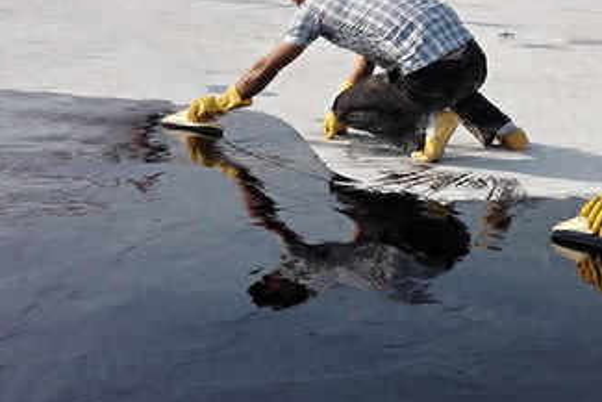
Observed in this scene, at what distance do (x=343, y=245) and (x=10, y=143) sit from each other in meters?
1.89

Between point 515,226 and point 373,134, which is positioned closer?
point 515,226

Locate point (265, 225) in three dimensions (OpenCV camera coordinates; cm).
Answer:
(-12, 8, 311)

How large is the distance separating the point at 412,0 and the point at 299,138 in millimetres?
915

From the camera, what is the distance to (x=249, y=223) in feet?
10.3

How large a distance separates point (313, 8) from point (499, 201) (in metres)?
1.10

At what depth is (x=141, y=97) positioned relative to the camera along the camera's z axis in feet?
16.5

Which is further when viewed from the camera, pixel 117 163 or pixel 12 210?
pixel 117 163

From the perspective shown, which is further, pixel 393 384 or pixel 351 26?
pixel 351 26

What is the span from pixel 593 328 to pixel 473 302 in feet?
1.05

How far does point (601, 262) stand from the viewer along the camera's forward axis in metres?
2.81

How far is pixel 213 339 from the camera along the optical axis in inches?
86.7

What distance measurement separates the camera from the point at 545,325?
234 cm

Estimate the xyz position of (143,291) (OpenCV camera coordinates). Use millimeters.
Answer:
(-431, 248, 2498)

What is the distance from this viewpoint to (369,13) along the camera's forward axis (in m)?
3.75

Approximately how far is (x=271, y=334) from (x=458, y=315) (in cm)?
51

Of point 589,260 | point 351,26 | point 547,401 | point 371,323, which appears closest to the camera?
point 547,401

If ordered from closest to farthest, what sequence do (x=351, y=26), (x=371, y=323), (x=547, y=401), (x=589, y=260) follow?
(x=547, y=401), (x=371, y=323), (x=589, y=260), (x=351, y=26)

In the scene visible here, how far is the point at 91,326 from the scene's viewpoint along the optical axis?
89.3 inches

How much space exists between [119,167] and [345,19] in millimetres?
1121

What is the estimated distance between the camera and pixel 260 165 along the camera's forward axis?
389 cm

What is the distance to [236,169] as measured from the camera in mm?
3828

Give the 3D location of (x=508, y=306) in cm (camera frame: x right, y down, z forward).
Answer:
(56, 28, 246)
